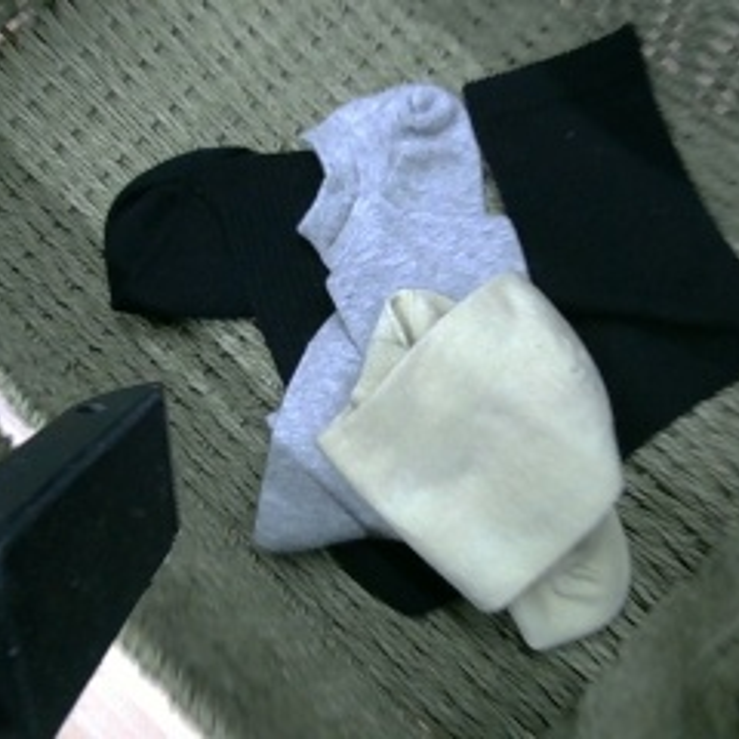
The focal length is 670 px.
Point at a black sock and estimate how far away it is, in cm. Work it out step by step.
Position in the image: (638, 269)
Edge pixels: (537, 61), (701, 399)
Size in the image = √((701 - 537)² + (399 - 61)²) = 376 px
True size ≈ 14.9 cm
Distance = focal length · true size / size in the image = 670 · 14.9 / 376 = 26.6 cm
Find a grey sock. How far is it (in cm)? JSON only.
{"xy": [401, 232], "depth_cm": 25.0}
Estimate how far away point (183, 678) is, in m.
0.133
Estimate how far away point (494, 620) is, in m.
0.238
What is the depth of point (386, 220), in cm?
24.8
